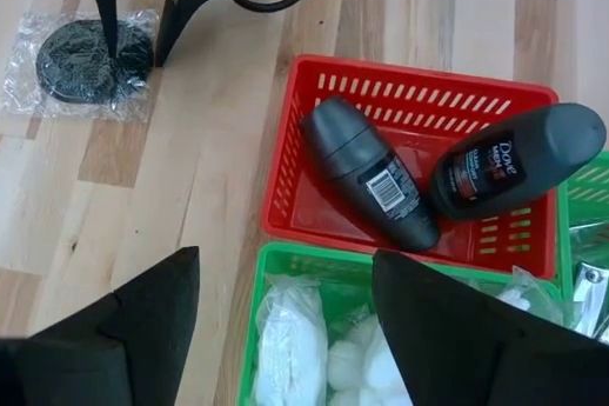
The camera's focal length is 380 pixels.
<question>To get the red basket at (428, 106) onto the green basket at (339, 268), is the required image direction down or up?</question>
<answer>Down</answer>
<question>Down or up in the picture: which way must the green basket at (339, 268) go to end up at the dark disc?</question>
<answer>Up</answer>
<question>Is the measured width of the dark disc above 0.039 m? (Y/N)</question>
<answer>Y</answer>
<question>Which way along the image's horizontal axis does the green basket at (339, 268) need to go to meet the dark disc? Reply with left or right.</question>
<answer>Left</answer>
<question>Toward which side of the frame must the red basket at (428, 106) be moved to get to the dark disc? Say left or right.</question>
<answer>Left</answer>
